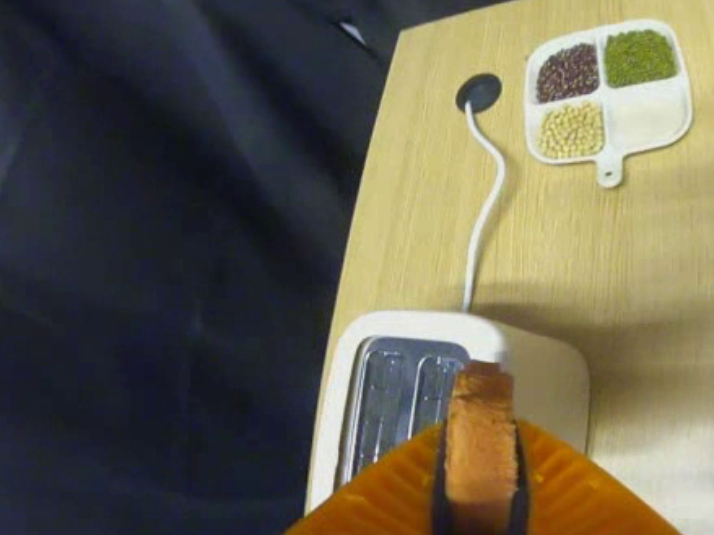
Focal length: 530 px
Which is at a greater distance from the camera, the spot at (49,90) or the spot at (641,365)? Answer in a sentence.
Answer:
Seen from the camera, of the spot at (49,90) and the spot at (641,365) the further one is the spot at (49,90).
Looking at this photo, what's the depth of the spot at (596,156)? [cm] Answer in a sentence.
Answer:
The estimated depth of the spot at (596,156) from the camera is 40.4 cm.
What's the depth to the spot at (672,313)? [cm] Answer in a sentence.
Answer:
The camera sees the spot at (672,313) at a depth of 34.0 cm.
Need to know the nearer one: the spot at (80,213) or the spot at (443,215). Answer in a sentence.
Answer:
The nearer to the camera, of the spot at (80,213) and the spot at (443,215), is the spot at (443,215).
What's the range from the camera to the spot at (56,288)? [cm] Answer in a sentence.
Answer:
From the look of it, the spot at (56,288) is 69.3 cm from the camera.
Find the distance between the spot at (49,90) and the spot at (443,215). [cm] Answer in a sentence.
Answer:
Measured in 3D, the distance from the spot at (49,90) to the spot at (443,215) is 65.6 cm.
